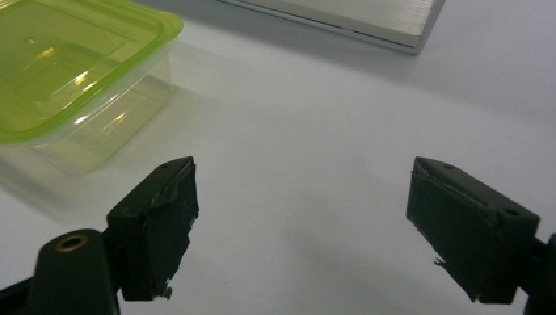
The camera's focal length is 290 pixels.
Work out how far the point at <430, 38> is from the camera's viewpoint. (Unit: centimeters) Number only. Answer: 23.4
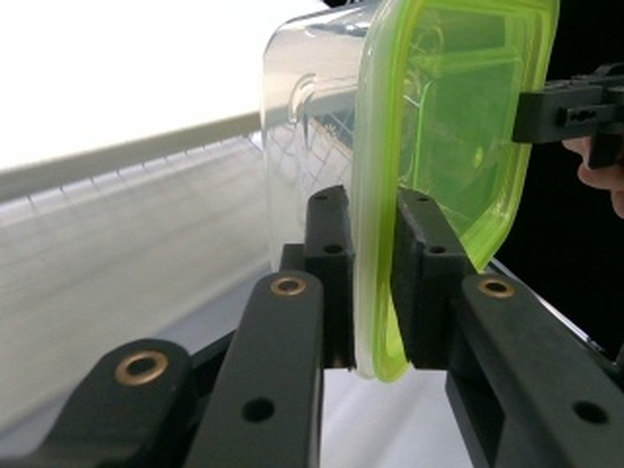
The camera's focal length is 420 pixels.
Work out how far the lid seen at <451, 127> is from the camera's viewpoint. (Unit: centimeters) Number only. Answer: 18.9
